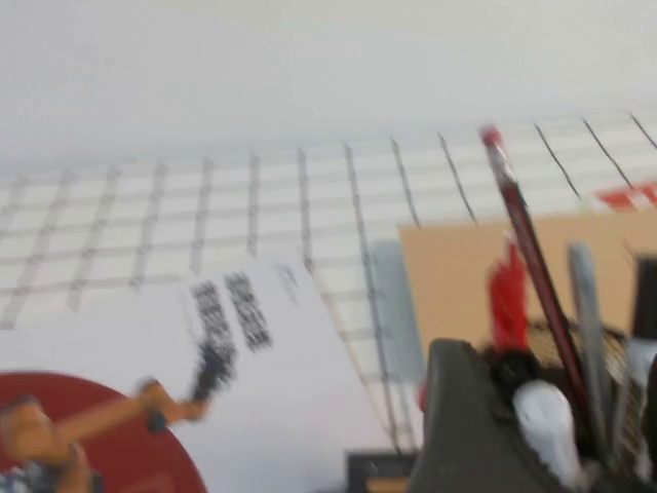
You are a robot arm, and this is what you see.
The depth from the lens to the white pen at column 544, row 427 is 6.8 inches.
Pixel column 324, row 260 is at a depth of 19.3 inches.
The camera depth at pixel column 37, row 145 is 24.1 inches.
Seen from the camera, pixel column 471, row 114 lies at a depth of 23.6 inches.
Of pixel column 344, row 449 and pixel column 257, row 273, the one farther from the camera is pixel column 257, row 273.
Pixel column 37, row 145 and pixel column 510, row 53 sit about 17.9 inches from each other.
